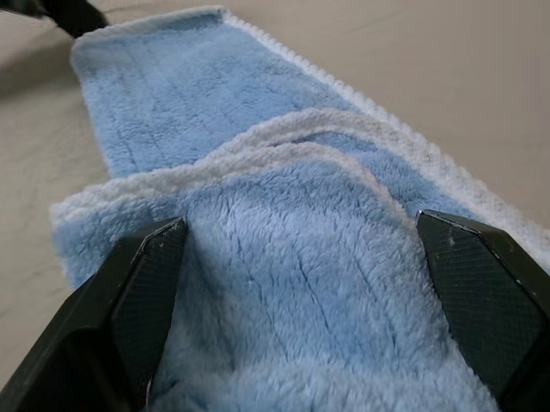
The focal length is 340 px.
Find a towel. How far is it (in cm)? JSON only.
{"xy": [308, 308], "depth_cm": 8.4}
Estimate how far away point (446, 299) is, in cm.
8.1
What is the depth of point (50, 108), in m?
0.193
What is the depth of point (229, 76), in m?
0.152
